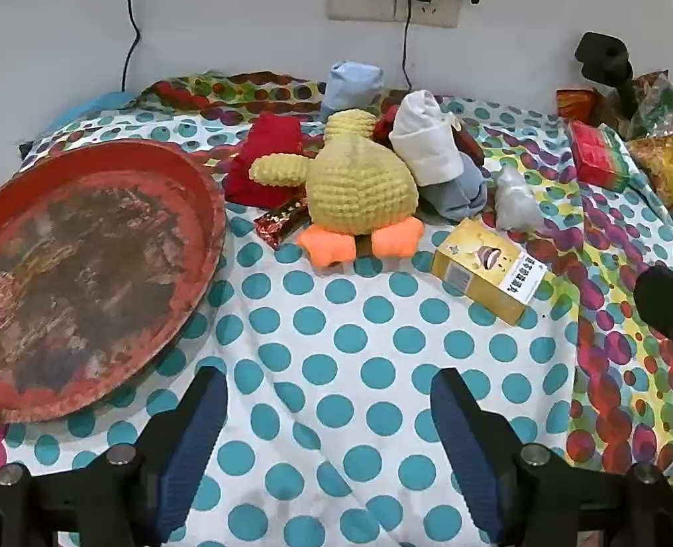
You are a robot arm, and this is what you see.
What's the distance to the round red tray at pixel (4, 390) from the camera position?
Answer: 0.236 m
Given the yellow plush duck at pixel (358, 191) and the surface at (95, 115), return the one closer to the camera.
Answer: the yellow plush duck at pixel (358, 191)
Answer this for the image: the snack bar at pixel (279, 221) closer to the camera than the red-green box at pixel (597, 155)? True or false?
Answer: true
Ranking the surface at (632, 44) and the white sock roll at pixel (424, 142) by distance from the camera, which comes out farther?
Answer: the surface at (632, 44)
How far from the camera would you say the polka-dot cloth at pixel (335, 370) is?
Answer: 0.276 m
